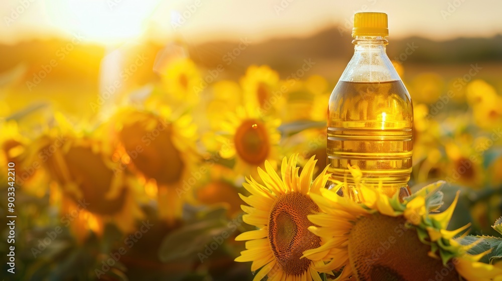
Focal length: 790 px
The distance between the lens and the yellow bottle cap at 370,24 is 32.2 inches.
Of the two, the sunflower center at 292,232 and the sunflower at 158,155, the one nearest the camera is the sunflower center.
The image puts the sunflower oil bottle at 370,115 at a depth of 34.3 inches.
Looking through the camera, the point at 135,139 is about 41.3 inches away.
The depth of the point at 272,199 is 31.6 inches.
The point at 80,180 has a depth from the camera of 41.7 inches.
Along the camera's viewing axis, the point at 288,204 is 31.2 inches out.
